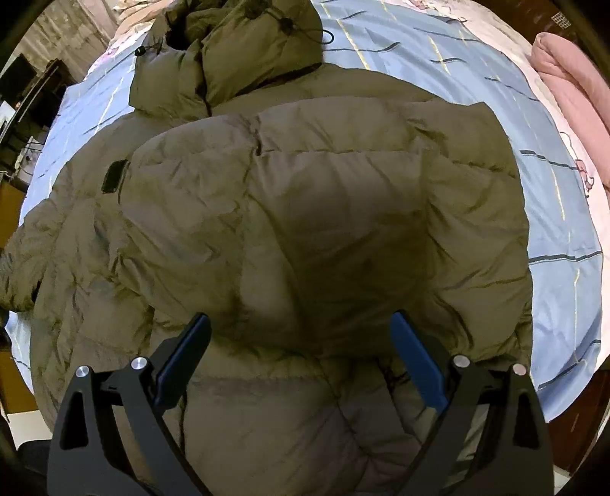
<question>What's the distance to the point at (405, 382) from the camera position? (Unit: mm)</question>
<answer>130</answer>
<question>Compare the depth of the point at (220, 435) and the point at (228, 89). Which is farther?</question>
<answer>point at (228, 89)</answer>
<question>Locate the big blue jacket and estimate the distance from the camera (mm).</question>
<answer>No big blue jacket in this image</answer>
